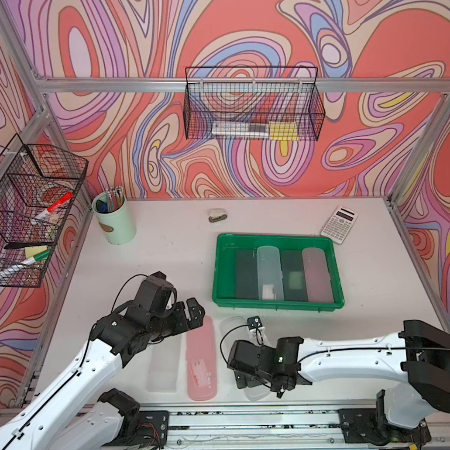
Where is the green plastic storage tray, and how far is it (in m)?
(263, 271), 1.022 m
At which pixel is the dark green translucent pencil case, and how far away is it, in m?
(292, 259), 1.026 m
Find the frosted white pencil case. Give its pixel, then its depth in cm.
(269, 272), 101.5 cm
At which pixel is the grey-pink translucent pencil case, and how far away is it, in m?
(320, 289), 0.966 m
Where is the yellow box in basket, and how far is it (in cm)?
(290, 128), 93.1 cm
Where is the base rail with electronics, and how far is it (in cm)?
(235, 442), 73.8 cm
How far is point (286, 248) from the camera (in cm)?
105.9
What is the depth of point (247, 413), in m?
0.79
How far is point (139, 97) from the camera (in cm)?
96.4
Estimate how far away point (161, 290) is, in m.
0.61
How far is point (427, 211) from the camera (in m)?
1.08
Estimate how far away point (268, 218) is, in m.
1.17
